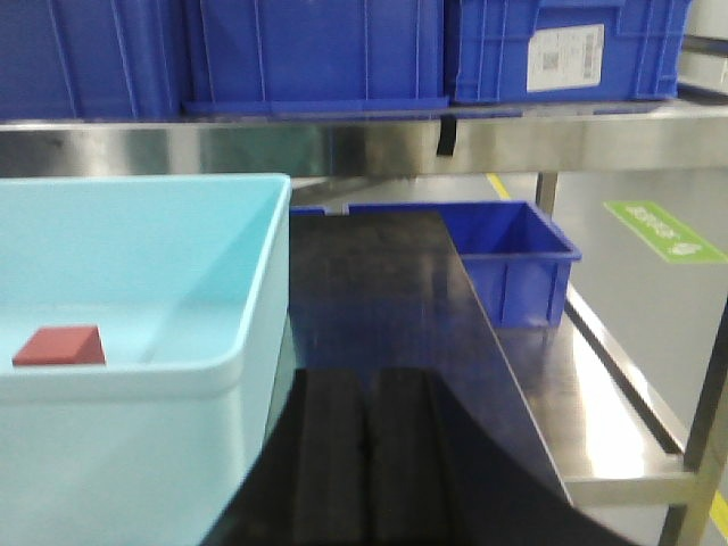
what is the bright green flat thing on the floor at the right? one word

marking

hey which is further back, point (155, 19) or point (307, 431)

I think point (155, 19).

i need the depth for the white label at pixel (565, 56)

Its depth is about 73.6 cm.

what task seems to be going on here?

it looks like a gripper is picking or moving items between bins on a conveyor or workstation.

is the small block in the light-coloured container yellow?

no, the small block in there is red.

